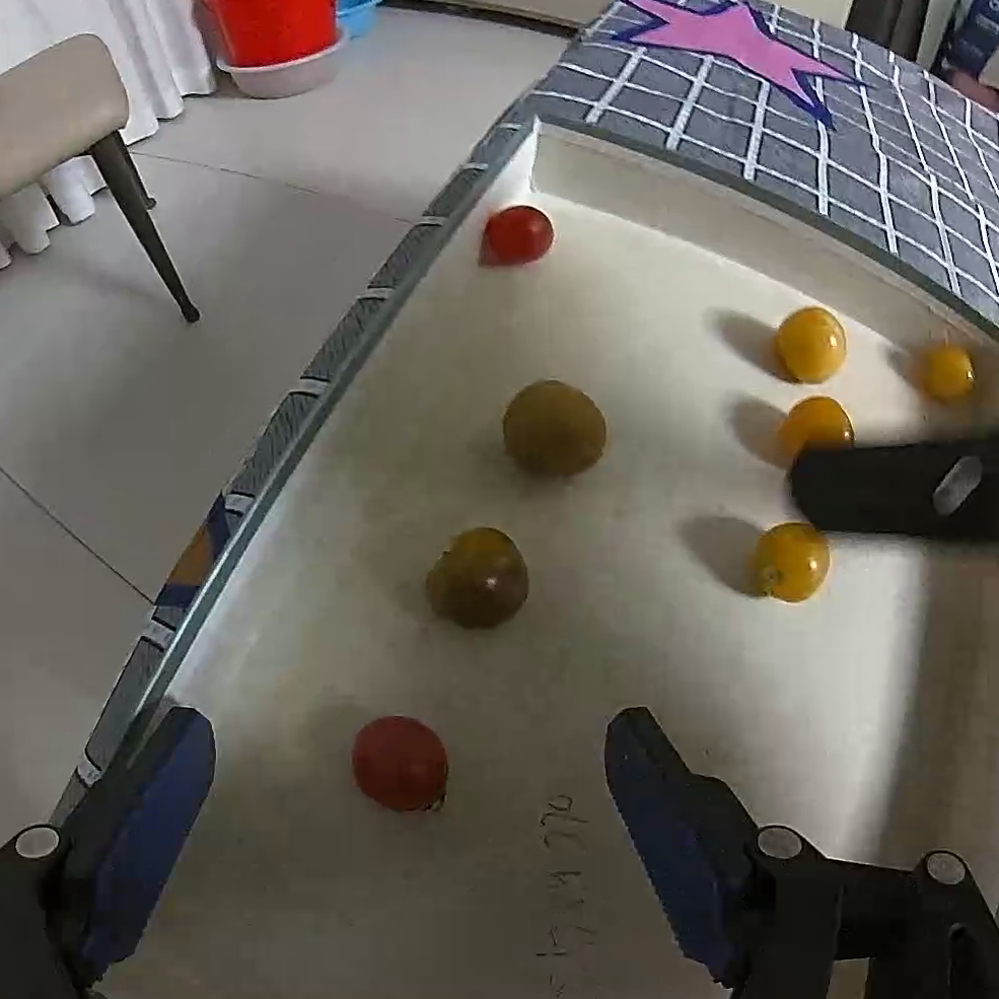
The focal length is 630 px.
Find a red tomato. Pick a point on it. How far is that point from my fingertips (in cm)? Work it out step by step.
Where the fingertips would meet: pixel (408, 711), depth: about 13.1 cm
Red tomato: pixel (400, 760), depth: about 11.9 cm
Forward = object depth - fingertip depth = 11.9 - 13.1 = -1.2 cm
Right of the fingertips: about -0.2 cm
Down from the fingertips: about 0.7 cm
Straight-line distance = sqrt(forward^2 + right^2 + down^2) = sqrt((-1.2)^2 + (-0.2)^2 + 0.7^2) = 1.4 cm
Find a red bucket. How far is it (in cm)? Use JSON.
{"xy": [276, 18], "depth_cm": 100.7}
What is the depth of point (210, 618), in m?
0.12
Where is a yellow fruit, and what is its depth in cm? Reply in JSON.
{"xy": [794, 558], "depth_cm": 13.1}
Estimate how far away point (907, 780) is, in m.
0.12
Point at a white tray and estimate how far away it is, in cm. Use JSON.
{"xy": [360, 966], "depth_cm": 11.6}
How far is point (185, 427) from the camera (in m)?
0.84
